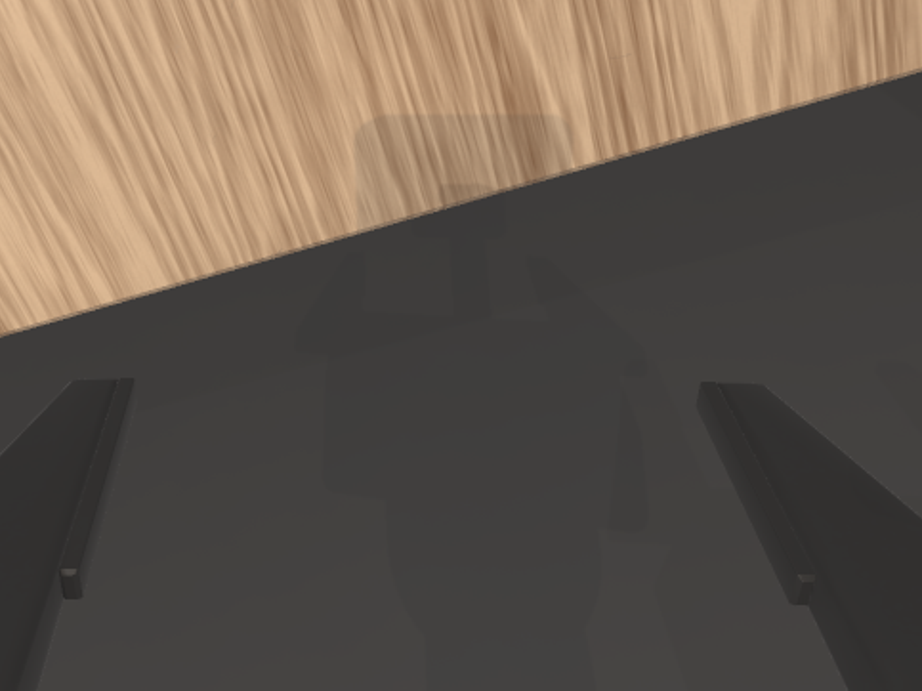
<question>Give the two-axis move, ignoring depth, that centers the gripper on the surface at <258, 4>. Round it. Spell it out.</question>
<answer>left: three centimetres / up: two centimetres</answer>
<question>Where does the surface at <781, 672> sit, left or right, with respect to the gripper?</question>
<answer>right</answer>
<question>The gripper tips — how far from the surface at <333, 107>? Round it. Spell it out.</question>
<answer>ten centimetres</answer>
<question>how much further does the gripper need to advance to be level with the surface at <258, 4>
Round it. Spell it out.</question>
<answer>nine centimetres</answer>
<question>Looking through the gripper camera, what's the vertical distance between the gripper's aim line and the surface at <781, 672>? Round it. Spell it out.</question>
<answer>down: twenty-one centimetres</answer>
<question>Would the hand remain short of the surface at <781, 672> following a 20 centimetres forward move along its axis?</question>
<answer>no</answer>
